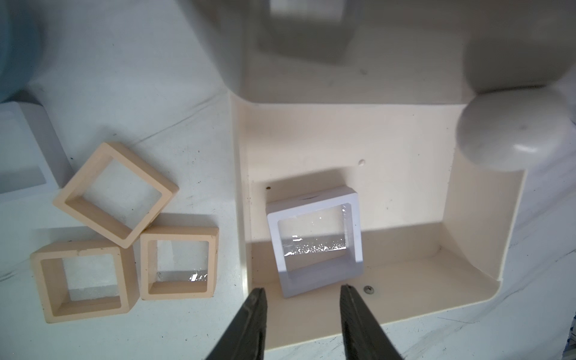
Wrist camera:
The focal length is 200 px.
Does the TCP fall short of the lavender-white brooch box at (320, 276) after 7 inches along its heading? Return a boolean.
False
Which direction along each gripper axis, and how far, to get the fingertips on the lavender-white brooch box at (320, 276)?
24 millimeters right; 79 millimeters down; 74 millimeters forward
